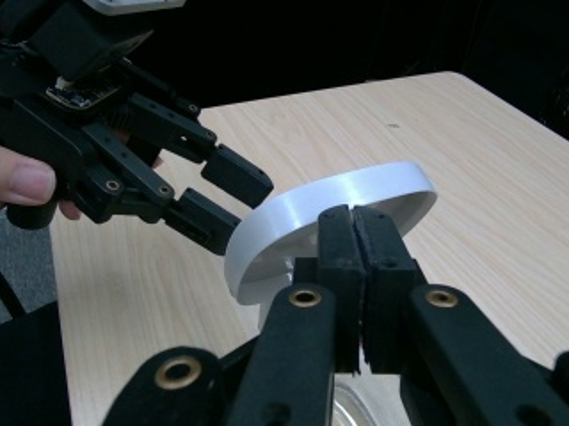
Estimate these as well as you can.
- viewer distance to the spot at column 146, row 213 (cm): 18.3
- viewer distance to the spot at column 217, row 286 (cm): 29.6
- viewer distance to the spot at column 555, row 323 (cm): 28.4
- viewer distance to the spot at column 484, row 219 (cm): 36.5
- viewer distance to the spot at column 221, row 197 (cm): 36.3
- viewer distance to the spot at column 530, row 311 (cm): 29.2
- lens-to-spot at column 11, row 130 distance (cm): 16.5
- Euclidean distance the spot at column 221, row 197 to the spot at column 484, row 219 (cm): 25.5
